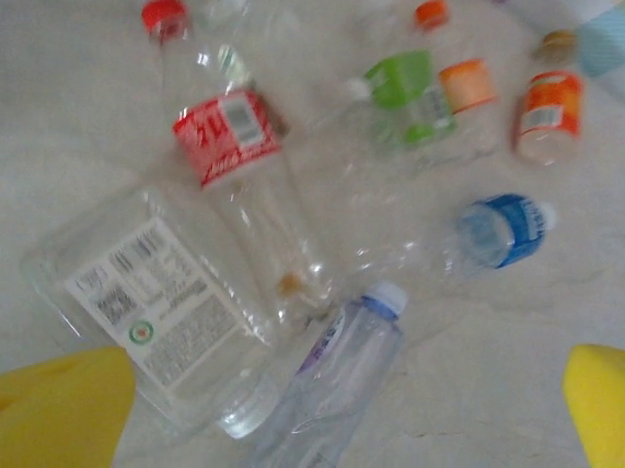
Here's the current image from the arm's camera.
To close the gap between the green-label bottle seen at (405, 96) and the red-label bottle seen at (224, 140) by moving only the red-label bottle seen at (224, 140), which way should the arm slide it in the image, left or right? -> right
Someone meant to say 'the right one' of the red-label bottle seen at (224, 140) and the blue-label bottle seen at (498, 230), as the camera sees them, but said 'the left one' by mistake. Which did they intend, the red-label bottle seen at (224, 140) or the blue-label bottle seen at (498, 230)? -> the blue-label bottle
Someone meant to say 'the left one' of the orange bottle seen at (547, 113) and the green-label bottle seen at (405, 96), as the camera sees them, but said 'the right one' by mistake. Which did they intend, the orange bottle seen at (547, 113) or the green-label bottle seen at (405, 96)? -> the green-label bottle
In which direction, rightward or leftward from the camera, would a sideways sweep of the blue-label bottle seen at (498, 230) bring it into contact with the pale-capped bottle seen at (345, 364)? -> leftward
A vertical partition drawn in the image halfway between the pale-capped bottle seen at (345, 364) and the orange-label bottle seen at (465, 85) splits the picture in two. Which part holds the orange-label bottle seen at (465, 85): right or left? -> right
A puck slides from the orange bottle seen at (547, 113) horizontally toward the left border of the image. Will it go over the image's central vertical line? -> yes
